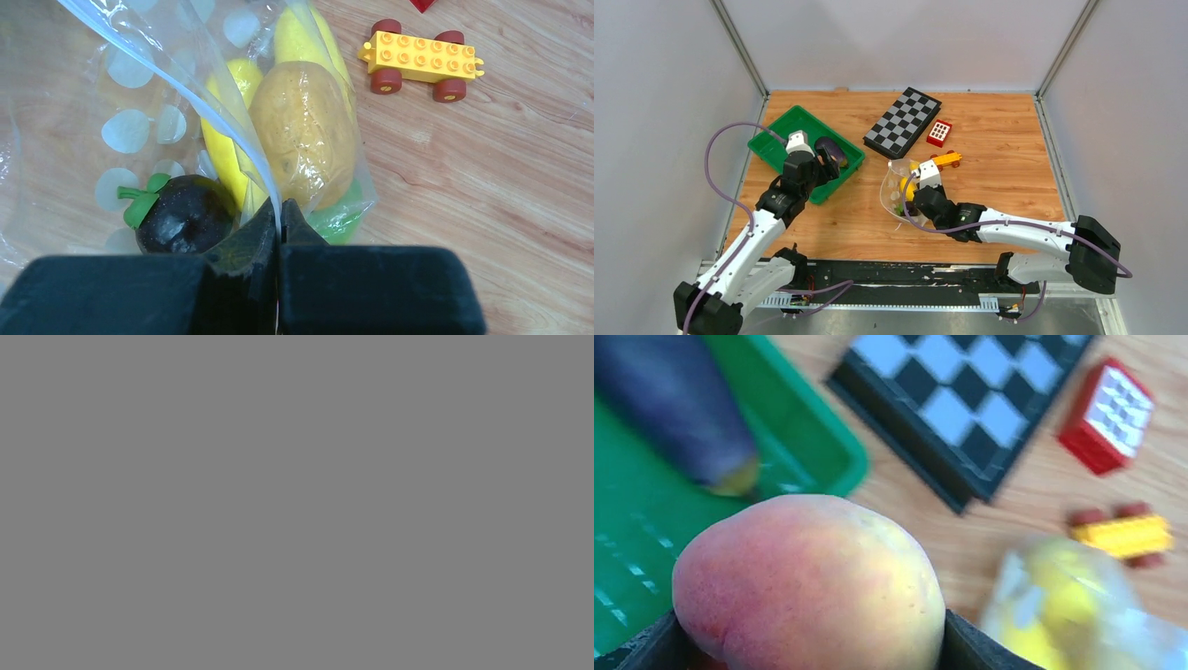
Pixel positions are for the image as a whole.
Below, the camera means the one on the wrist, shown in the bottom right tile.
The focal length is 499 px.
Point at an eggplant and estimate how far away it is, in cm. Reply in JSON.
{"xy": [658, 380], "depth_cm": 26.4}
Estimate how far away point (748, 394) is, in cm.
33.8
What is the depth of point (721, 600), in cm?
11.7
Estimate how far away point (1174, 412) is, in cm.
54.3
